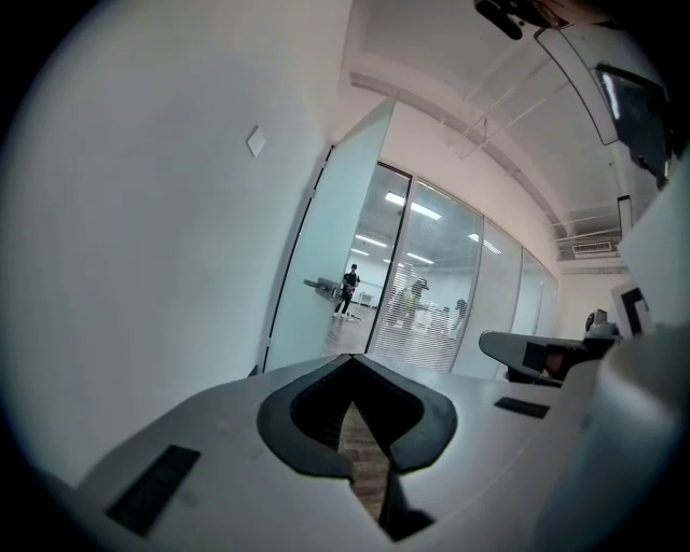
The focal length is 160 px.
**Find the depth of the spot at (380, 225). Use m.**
That's 1.448 m.

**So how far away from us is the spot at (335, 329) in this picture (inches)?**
Approximately 55.1 in.

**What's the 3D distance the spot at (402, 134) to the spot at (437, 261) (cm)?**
147.7 cm or so.

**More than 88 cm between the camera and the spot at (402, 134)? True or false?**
true

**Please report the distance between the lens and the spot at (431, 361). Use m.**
It's roughly 1.557 m from the lens.

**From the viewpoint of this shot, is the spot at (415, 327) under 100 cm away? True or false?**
false

